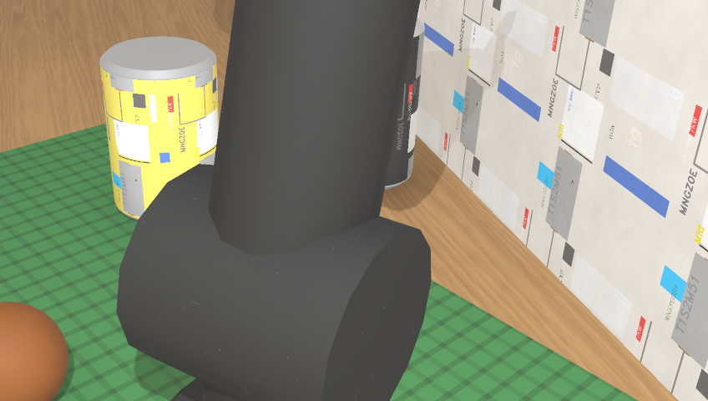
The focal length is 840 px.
The difference in camera distance, the can near (157,114) minus the spot at (145,298), is 22 centimetres.
The actual distance between the spot at (151,373) and the can near (157,114) is close to 17 centimetres.
Checking the spot at (202,41) against the spot at (151,373), the one with less depth is the spot at (151,373).
Depth-wise, of the spot at (103,66) and the spot at (666,271), the nearer is the spot at (103,66).
The camera sees the spot at (119,63) at a depth of 53 centimetres.
